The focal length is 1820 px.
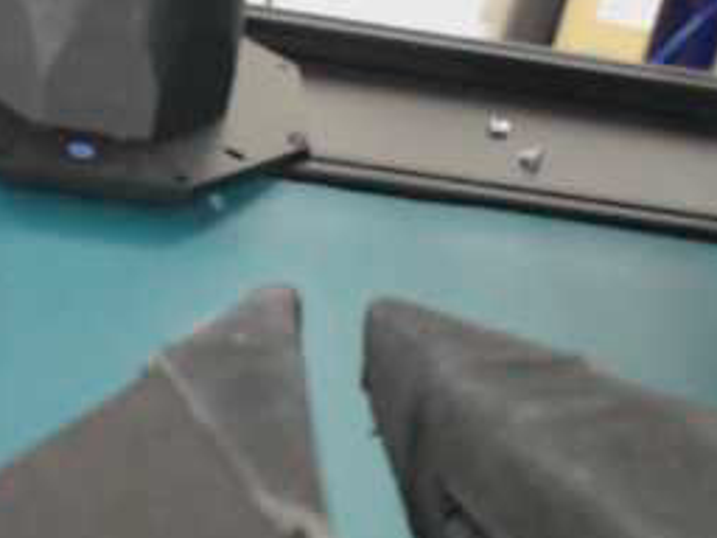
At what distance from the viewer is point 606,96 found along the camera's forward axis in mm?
1025

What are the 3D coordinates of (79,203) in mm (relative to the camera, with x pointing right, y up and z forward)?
(-122, 29, 793)

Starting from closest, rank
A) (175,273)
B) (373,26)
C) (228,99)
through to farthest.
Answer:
1. (175,273)
2. (228,99)
3. (373,26)

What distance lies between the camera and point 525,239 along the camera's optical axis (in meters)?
0.86

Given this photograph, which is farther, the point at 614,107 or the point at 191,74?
the point at 614,107

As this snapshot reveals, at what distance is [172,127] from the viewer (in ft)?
2.69

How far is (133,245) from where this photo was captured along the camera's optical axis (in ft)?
2.54

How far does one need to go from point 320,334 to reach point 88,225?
0.377 feet

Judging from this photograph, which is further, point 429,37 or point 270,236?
point 429,37

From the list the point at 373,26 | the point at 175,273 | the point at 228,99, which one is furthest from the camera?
the point at 373,26

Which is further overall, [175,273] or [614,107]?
[614,107]

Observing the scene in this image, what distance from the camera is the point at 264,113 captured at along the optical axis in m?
0.88

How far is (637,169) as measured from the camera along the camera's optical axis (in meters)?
0.96

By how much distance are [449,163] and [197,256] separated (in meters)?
0.18

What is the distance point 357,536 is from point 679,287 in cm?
28.0

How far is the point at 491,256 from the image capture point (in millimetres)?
843

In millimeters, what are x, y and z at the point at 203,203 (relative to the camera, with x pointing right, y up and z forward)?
(-70, 30, 820)

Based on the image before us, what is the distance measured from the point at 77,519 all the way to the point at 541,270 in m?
0.76

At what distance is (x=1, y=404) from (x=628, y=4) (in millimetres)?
2017

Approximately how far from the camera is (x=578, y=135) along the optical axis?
38.65 inches

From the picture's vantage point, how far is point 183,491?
0.307ft

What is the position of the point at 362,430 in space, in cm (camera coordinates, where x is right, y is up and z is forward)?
(0.1, -6.1, 69.4)

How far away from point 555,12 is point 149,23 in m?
1.84
